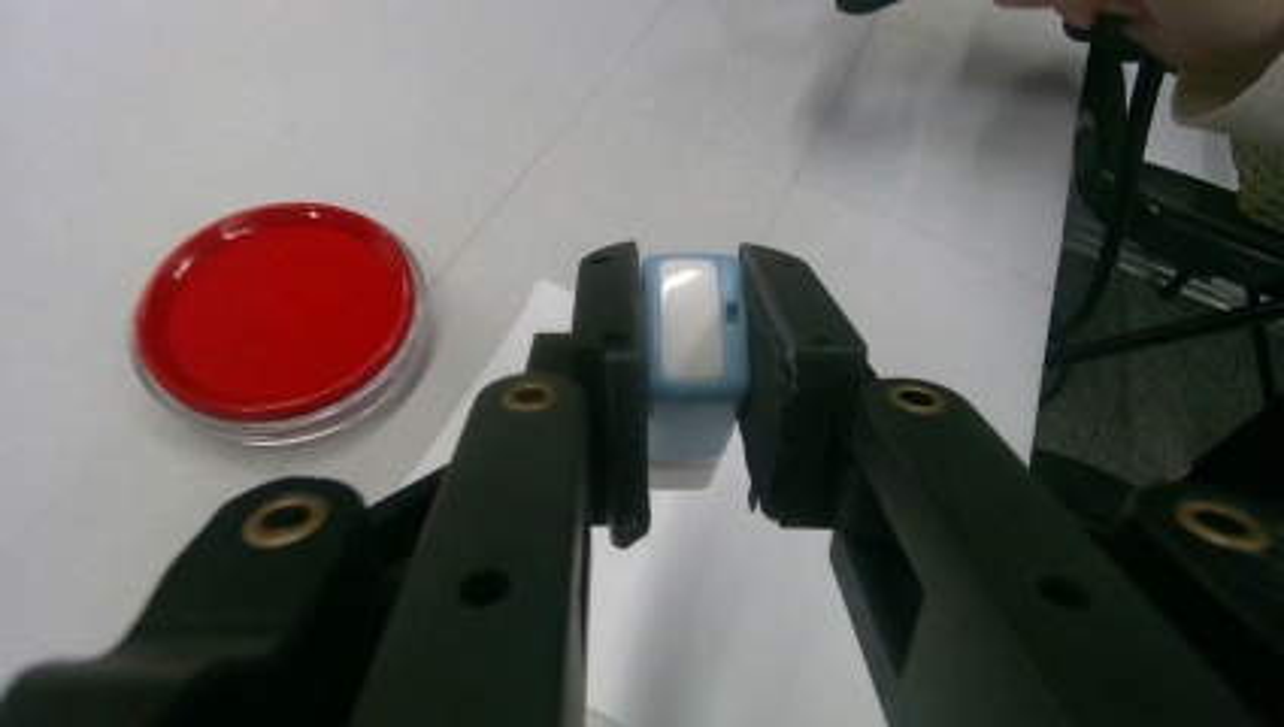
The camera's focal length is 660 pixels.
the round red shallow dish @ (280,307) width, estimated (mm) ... 75
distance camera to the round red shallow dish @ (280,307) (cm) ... 19.1
